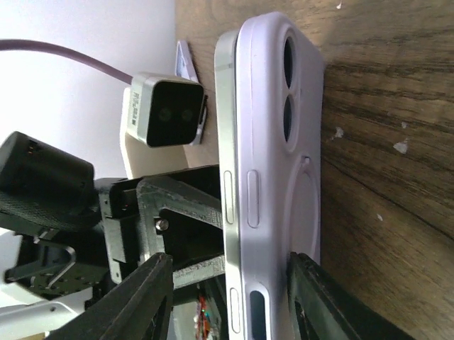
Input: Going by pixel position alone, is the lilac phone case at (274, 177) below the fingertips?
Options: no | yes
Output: no
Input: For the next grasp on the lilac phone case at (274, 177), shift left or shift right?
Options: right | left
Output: right
